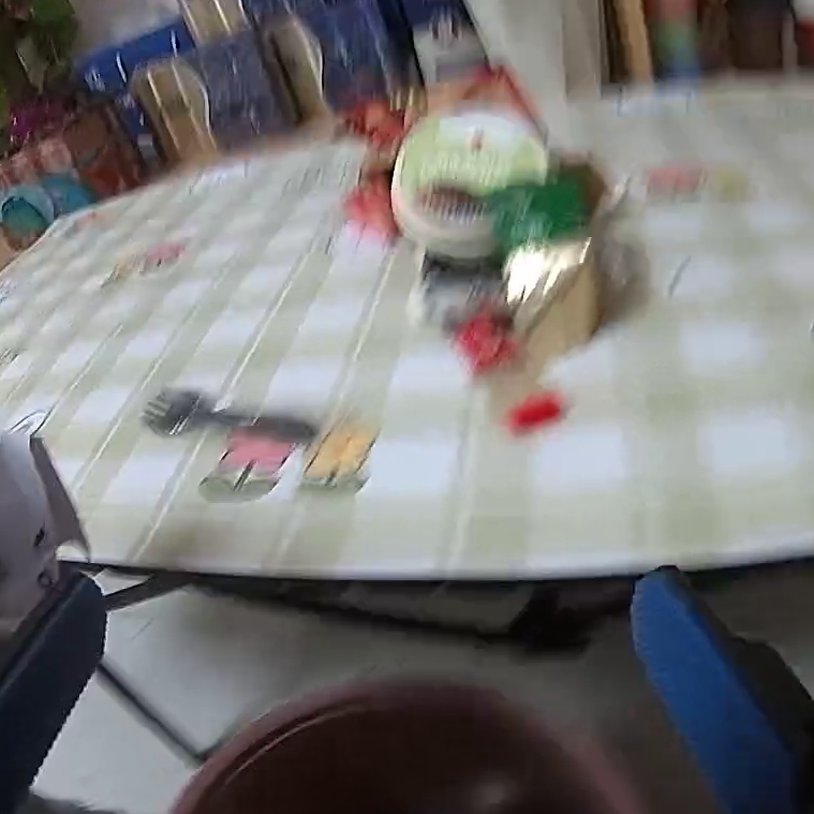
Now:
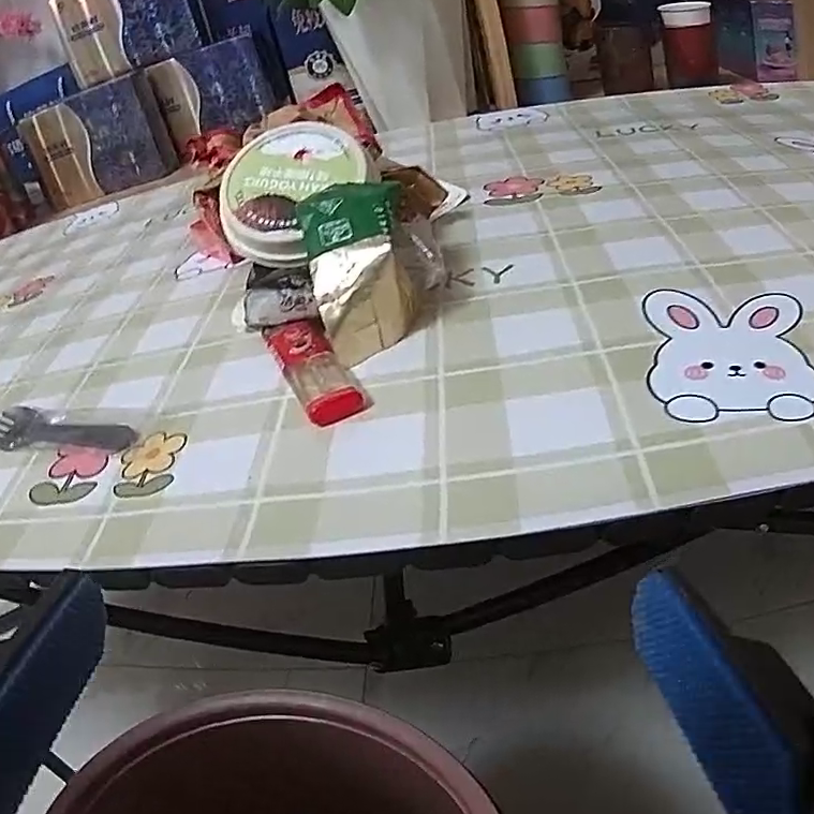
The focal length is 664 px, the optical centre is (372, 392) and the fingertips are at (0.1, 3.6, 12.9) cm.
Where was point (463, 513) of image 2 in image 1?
[671, 534]
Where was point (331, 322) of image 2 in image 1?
[524, 324]
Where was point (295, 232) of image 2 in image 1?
[478, 228]
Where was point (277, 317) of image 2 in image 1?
[463, 315]
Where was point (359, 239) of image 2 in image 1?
[555, 245]
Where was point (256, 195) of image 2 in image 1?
[435, 186]
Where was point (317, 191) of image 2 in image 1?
[499, 187]
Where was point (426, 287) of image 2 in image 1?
[612, 293]
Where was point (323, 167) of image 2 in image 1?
[502, 162]
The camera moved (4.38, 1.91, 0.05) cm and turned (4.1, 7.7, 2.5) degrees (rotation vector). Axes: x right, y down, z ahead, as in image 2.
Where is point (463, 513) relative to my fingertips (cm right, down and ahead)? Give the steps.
Match in image 1: (671, 534)
Lens distortion: too large to triangulate
Estimated depth ~ 20.3 cm
Right of the camera = (x - centre x) * depth / focal length = (463 - 372) * 20.3 / 664 = 2.8 cm
Down from the camera = (y - centre y) * depth / focal length = (513 - 392) * 20.3 / 664 = 3.7 cm
From the fingertips = (right, down, depth) - fingertips = (2.8, 3.7, 20.3) - (0.1, 3.6, 12.9) = (2.7, 0.1, 7.4) cm
Between the fingers? no
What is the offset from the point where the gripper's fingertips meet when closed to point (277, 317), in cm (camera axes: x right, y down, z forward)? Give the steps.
Match in image 1: (463, 315)
Lens distortion: small
Without the rotation = (463, 315) rotated by (-4.1, -7.7, -2.5) degrees = (371, 361)
Shift in x = 371 - 277 = 94 px
Pixels from centre = 371 - 372 = -1 px
Depth = (focal length * move right - pixels from centre * move ahead) / shift = (664 * 4.38 - (-1) * 0.05) / 94 = (2908.32 - (-0.05)) / 94 = 2908.37 / 94 = 30.9 cm
Right of the camera = (x - centre x) * depth / focal length = (277 - 372) * 30.9 / 664 = -4.4 cm
Down from the camera = (y - centre y) * depth / focal length = (317 - 392) * 30.9 / 664 = -3.5 cm
From the fingertips = (right, down, depth) - fingertips = (-4.4, -3.5, 30.9) - (0.1, 3.6, 12.9) = (-4.5, -7.1, 18.0) cm
Between the fingers? no
